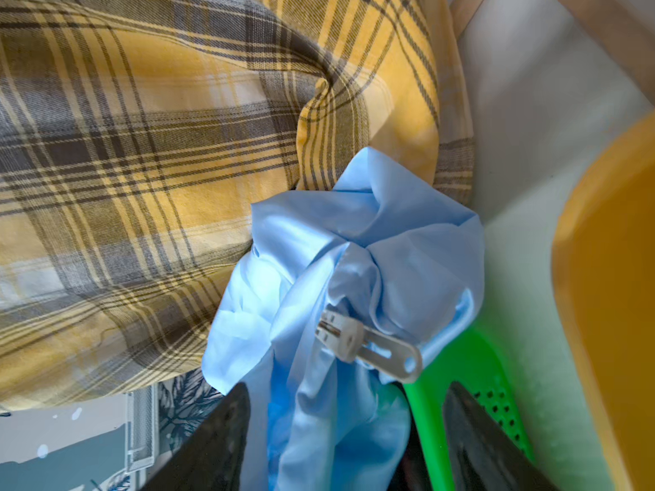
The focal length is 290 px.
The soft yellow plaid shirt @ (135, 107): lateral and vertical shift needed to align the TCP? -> 16.4 cm to the left and 7.1 cm up to line up with the soft yellow plaid shirt @ (135, 107).
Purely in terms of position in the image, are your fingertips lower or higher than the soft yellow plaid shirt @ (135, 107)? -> In the image, the fingertips appear lower than the soft yellow plaid shirt @ (135, 107).
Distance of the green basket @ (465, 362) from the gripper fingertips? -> Looks like 11.5 cm.
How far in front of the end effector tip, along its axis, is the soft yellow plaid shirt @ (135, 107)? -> 17.3 cm ahead.
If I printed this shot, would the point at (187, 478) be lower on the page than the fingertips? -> Yes.
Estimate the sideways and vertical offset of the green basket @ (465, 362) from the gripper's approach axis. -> In the end effector's frame, pointing the fingers straight at the green basket @ (465, 362) calls for a shift of 7.5 cm to the right and 5.9 cm down.
